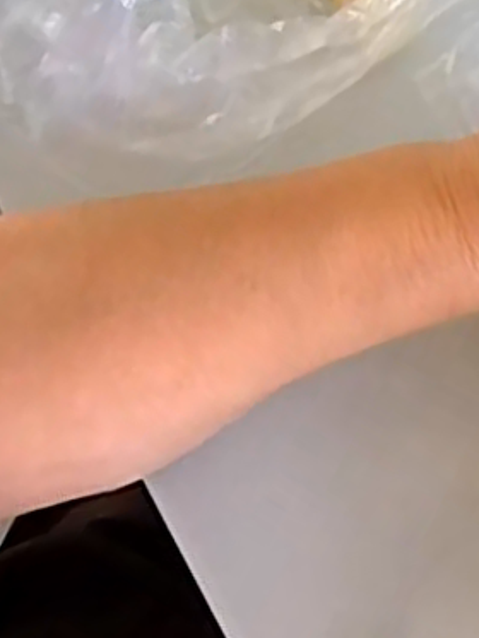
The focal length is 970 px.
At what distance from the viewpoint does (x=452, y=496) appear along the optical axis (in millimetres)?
279

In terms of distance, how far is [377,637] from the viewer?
26.3 centimetres

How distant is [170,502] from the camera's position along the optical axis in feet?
0.926

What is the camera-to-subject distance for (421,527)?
27.6 cm

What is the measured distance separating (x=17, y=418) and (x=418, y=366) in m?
0.118

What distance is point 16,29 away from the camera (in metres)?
0.315

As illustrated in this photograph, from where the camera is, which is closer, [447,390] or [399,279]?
[399,279]

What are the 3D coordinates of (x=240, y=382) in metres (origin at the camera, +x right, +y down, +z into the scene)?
(0.001, 0.016, 0.254)

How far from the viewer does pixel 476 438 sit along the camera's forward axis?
0.285 metres

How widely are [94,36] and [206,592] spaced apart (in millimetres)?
151

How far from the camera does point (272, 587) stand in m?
0.273

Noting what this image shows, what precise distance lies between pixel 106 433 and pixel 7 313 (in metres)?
0.040

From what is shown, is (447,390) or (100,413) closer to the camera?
(100,413)

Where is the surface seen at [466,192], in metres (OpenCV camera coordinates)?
(0.057, -0.031, 0.236)

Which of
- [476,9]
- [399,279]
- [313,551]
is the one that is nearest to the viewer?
[399,279]

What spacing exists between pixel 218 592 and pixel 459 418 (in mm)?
83

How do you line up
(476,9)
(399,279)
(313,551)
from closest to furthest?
(399,279) → (313,551) → (476,9)

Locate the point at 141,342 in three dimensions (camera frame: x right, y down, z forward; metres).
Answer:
(-0.024, 0.006, 0.251)

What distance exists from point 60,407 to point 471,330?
0.125 meters

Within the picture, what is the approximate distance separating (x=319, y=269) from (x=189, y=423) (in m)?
0.055

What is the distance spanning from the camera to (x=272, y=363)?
9.88 inches

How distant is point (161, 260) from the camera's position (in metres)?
0.254

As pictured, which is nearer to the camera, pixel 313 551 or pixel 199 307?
pixel 199 307
